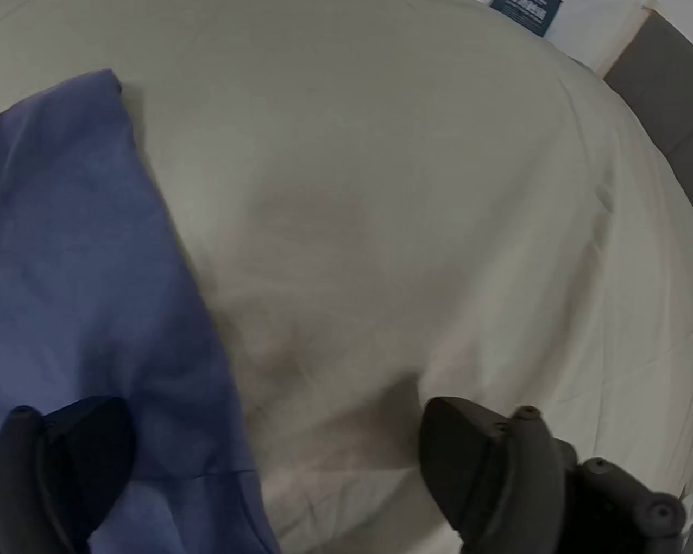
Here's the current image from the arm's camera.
If I'm looking through this camera, how far away is point <27, 208>? Roughly is fine.

Point <27, 208> sits about 3 inches away.

I'd like the distance from the camera to point <44, 221>. Roughly is fine.

Roughly 3 inches from the viewpoint.

closer one? point <452, 395> / point <264, 423>

Point <264, 423> is nearer the lens.

From where this photo was taken, how far away is point <65, 353>? Roughly is fine.

3 inches from the camera.

Tell me the distance from the camera to point <104, 274>. Roughly is fine.

3 inches or so.

Report the point-to-point distance between point <104, 274> and point <264, 423>. Roughly is fine.

The distance is about 3 inches.

